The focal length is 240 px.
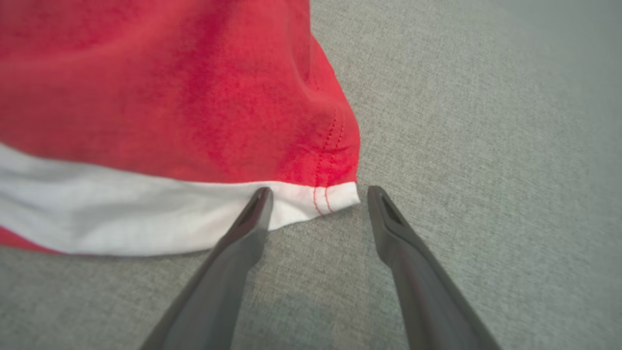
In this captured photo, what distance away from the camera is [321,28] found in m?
0.142

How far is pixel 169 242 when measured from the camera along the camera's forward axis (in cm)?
8.6

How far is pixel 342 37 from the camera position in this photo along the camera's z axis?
0.465 feet

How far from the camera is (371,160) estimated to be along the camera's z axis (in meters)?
0.111

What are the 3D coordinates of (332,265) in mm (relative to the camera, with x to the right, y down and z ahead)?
(9, 35, 91)

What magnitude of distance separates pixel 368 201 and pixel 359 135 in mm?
31

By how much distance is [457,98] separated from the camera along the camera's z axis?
137 mm

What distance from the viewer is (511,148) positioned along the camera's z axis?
0.424 ft

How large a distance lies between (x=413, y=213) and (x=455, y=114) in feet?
0.222

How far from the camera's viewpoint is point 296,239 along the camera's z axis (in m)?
0.093

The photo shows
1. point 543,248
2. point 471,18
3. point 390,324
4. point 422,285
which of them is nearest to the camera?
point 422,285

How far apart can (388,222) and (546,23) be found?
0.275 meters

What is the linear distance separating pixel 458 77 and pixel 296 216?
13.5cm

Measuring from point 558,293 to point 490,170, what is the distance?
0.063m

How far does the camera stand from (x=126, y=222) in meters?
0.085

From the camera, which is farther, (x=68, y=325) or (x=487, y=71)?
(x=487, y=71)

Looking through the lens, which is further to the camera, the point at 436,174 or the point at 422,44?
the point at 422,44

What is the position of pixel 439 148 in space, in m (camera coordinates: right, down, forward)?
(0.066, -0.012, 0.120)

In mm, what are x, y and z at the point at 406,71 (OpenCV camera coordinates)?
(57, -60, 139)

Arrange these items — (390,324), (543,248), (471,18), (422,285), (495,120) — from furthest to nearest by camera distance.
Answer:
(471,18) > (495,120) > (543,248) > (390,324) > (422,285)

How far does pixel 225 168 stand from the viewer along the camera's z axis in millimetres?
98

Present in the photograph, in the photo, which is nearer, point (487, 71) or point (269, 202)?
point (269, 202)

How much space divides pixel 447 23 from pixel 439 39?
0.025 metres
